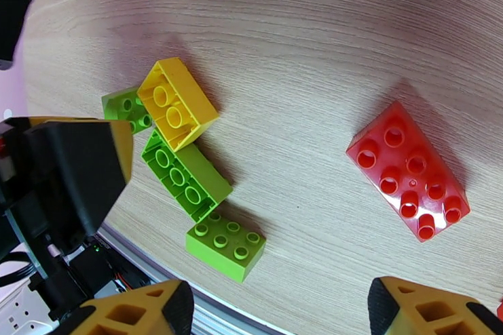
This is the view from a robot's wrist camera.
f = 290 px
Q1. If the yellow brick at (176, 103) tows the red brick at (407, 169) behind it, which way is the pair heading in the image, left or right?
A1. left

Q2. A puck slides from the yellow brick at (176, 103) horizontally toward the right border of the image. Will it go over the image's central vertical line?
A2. yes

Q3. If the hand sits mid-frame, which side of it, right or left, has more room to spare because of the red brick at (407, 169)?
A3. left

